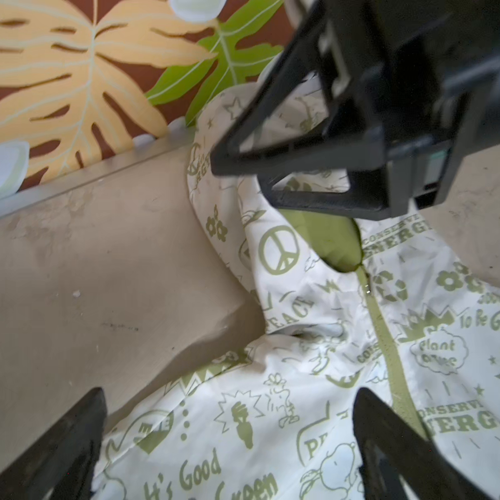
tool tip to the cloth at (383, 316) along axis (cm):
12
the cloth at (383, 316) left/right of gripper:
right
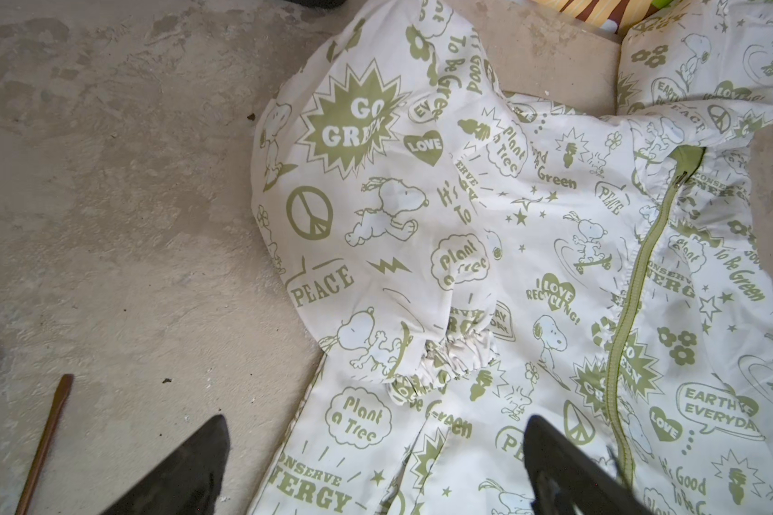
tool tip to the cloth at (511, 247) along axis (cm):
20
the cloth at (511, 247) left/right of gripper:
right
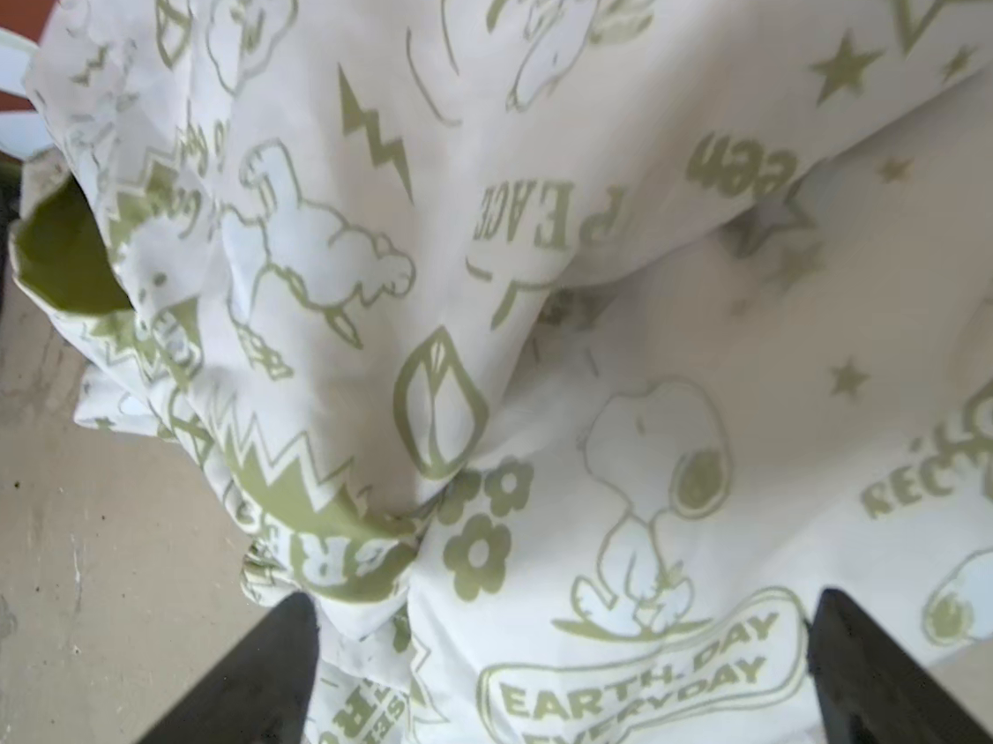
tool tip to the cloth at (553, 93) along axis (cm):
5
